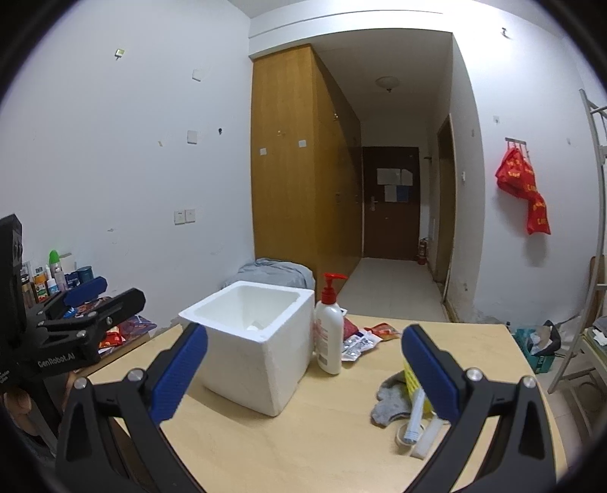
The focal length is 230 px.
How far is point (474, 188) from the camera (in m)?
1.377
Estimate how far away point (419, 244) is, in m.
3.760
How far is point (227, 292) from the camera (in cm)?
43.3
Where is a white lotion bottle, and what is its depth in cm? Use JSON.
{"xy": [327, 312], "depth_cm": 39.1}
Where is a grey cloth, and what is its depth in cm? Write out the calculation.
Location: (266, 271)
Opposite edges: (238, 272), (312, 274)
Size in pixels = √((312 - 238)² + (274 - 272)²) = 74 px
Real size ≈ 60.4 cm
Distance = focal length · real size / size in pixels = 230 · 60.4 / 74 = 187.7 cm
